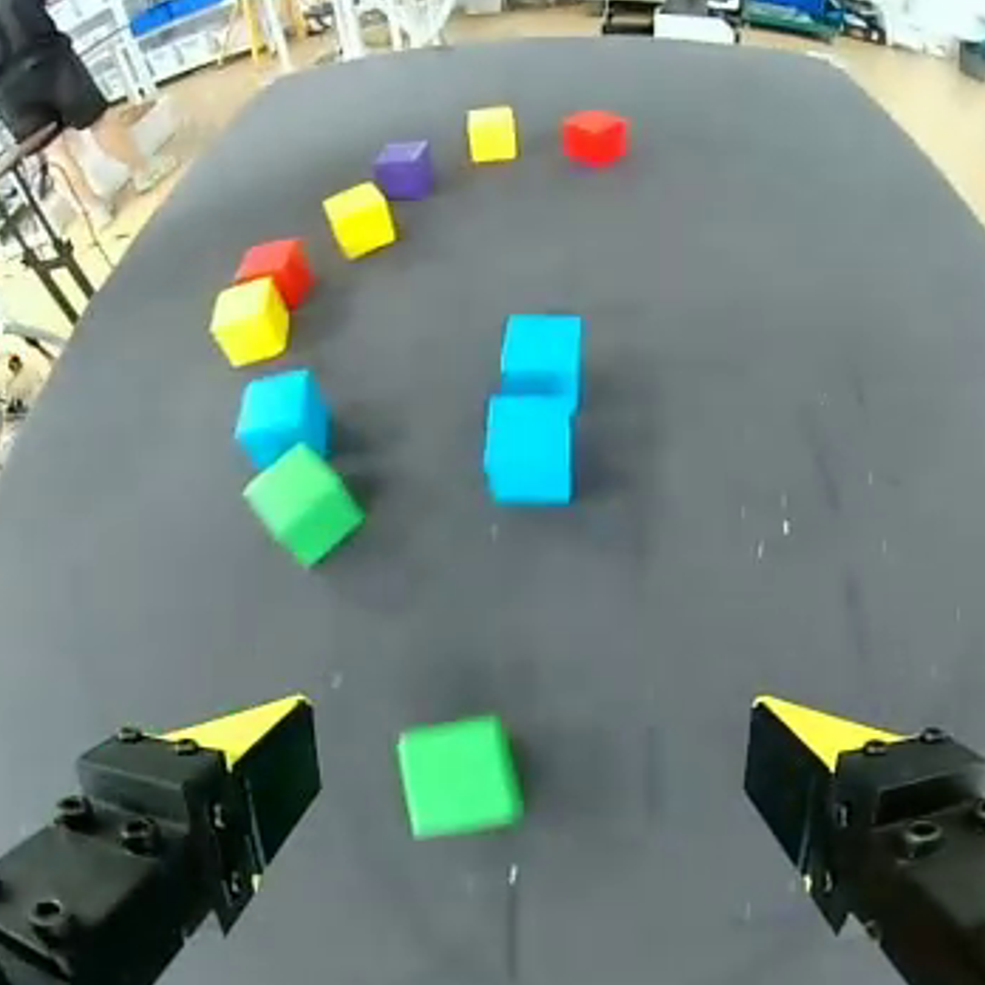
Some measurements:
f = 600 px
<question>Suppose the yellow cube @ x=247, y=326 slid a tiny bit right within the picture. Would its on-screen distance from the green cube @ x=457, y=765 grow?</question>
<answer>no</answer>
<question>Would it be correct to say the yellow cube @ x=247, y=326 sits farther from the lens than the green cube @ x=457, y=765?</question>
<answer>yes</answer>
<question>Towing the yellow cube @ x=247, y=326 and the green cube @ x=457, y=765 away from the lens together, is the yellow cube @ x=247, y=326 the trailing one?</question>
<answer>no</answer>
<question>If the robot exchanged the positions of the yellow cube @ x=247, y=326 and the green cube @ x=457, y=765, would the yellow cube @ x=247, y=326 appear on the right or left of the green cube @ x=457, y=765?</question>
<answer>right</answer>
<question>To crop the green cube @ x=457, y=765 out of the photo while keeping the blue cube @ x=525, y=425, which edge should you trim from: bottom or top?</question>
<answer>bottom</answer>
